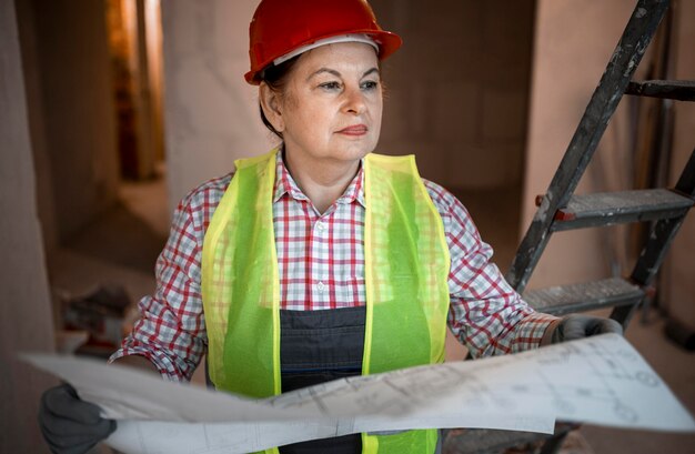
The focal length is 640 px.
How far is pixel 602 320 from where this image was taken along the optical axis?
1.21m

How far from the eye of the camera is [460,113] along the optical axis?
7375mm

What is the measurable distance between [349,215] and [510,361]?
1.72 feet

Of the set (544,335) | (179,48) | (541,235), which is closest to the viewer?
(544,335)

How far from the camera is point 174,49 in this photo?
3715 millimetres

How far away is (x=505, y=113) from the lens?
24.1 ft

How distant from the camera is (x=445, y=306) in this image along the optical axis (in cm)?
141

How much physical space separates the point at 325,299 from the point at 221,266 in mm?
239

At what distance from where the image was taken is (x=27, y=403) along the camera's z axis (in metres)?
2.20

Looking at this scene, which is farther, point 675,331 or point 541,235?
point 675,331

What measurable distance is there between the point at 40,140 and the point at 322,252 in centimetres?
459

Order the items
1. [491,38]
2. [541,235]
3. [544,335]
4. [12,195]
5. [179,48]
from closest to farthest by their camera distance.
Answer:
[544,335], [541,235], [12,195], [179,48], [491,38]

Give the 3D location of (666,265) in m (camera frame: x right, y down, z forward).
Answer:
(2.02, 0.25, 4.02)

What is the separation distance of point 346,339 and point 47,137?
16.0 ft

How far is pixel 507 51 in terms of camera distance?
7.25 metres

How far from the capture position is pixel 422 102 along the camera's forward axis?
24.0 feet

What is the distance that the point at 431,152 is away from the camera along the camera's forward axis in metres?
7.42

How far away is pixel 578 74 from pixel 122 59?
6.02 meters

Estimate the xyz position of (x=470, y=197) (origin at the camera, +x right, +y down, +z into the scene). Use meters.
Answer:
(1.40, -0.34, 7.28)

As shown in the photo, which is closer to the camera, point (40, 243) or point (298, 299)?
point (298, 299)

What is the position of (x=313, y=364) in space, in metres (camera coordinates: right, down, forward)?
(-0.07, 0.30, 1.36)

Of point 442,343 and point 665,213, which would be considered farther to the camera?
point 665,213

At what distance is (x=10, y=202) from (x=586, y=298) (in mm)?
1861
